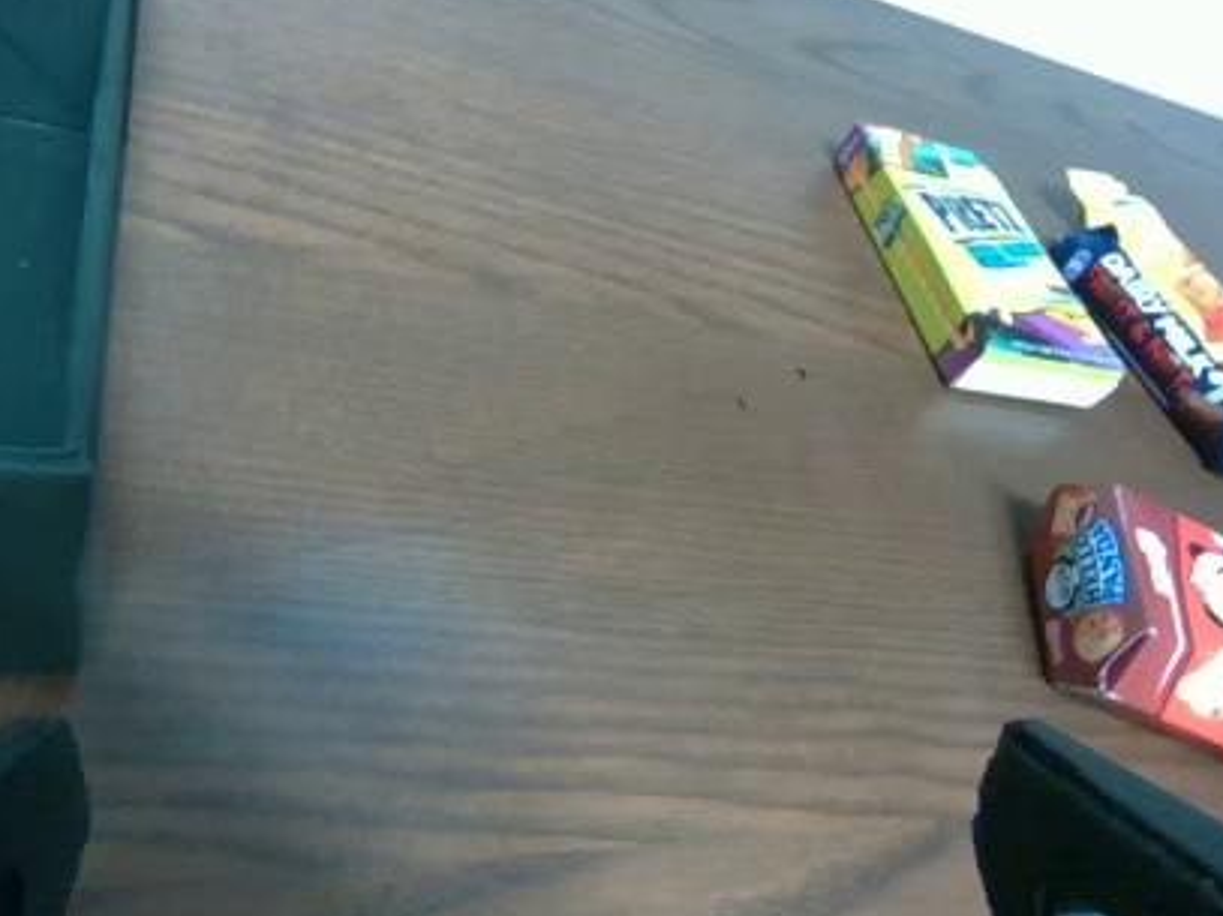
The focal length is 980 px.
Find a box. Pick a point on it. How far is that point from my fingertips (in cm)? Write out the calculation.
Where the fingertips would meet: at (513, 772), depth: about 9.5 cm
Box: at (1014, 343), depth: about 38.3 cm
Forward = object depth - fingertip depth = 38.3 - 9.5 = 28.8 cm
Right of the fingertips: about 19.5 cm
Down from the fingertips: about -6.6 cm
Total distance = sqrt(forward^2 + right^2 + down^2) = sqrt(28.8^2 + 19.5^2 + (-6.6)^2) = 35.4 cm
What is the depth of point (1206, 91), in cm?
80.9
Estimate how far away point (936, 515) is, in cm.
34.5
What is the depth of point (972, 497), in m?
0.359
